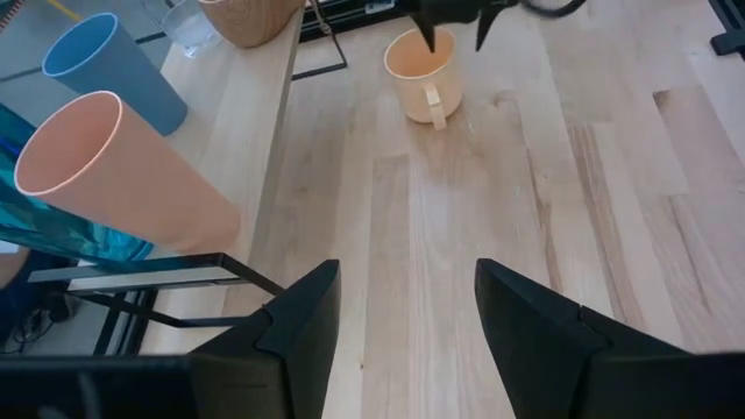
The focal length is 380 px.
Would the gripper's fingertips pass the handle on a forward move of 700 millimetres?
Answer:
Yes
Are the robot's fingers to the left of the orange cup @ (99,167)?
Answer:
No
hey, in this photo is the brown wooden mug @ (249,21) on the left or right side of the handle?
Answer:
Left
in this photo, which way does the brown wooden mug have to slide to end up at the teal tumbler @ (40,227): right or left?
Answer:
Left
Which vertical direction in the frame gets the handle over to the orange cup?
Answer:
Down
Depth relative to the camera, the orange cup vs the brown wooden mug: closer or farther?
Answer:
Closer
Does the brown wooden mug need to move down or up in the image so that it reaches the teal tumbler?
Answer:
Down
